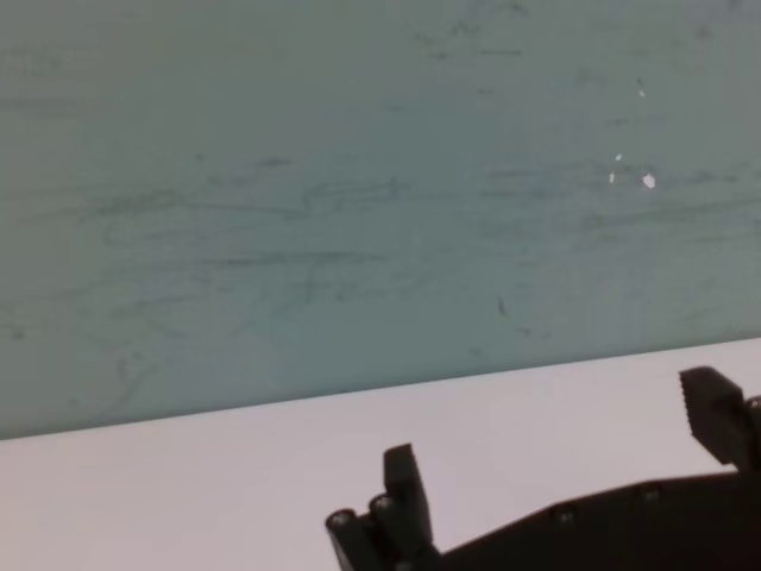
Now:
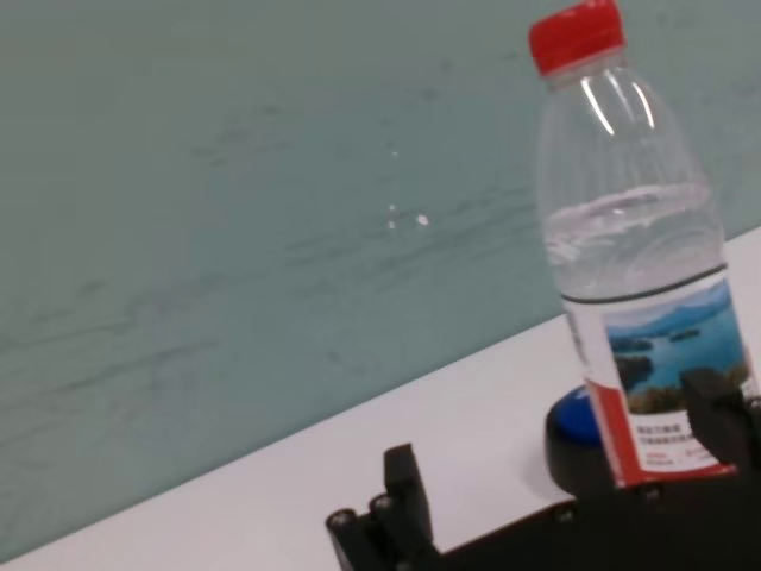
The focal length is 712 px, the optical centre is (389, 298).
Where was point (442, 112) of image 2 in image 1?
[713, 58]
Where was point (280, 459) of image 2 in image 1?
[426, 409]
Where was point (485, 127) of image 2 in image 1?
[758, 89]
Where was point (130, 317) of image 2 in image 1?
[305, 212]
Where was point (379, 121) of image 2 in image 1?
[636, 53]
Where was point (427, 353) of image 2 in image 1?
[608, 336]
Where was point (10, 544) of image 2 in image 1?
[131, 415]
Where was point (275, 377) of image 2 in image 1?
[436, 317]
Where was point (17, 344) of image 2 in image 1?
[186, 211]
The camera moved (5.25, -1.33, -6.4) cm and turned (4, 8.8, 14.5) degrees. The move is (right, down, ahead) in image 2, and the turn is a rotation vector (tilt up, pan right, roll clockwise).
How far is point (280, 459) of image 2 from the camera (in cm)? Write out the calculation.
Match in image 1: (426, 409)
Lens distortion: small
With the camera's turn undone = (426, 409) rotated by (-4, -8.8, -14.5) degrees = (351, 461)
Shift in x = 351 - 280 = 71 px
Pixels from centre = 351 - 389 = -38 px
Depth = (focal length × move right - pixels from centre × move ahead) / shift = (712 × 5.25 - (-38) × (-6.4)) / 71 = (3738 - 243.2) / 71 = 3494.8 / 71 = 49.2 cm
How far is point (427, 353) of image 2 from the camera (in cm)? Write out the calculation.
Match in image 1: (608, 336)
Lens distortion: small
With the camera's turn undone = (608, 336) rotated by (-4, -8.8, -14.5) degrees = (503, 343)
Shift in x = 503 - 427 = 76 px
Pixels from centre = 503 - 389 = 114 px
Depth = (focal length × move right - pixels from centre × move ahead) / shift = (712 × 5.25 - 114 × (-6.4)) / 76 = (3738 - (-729.6)) / 76 = 4467.6 / 76 = 58.8 cm
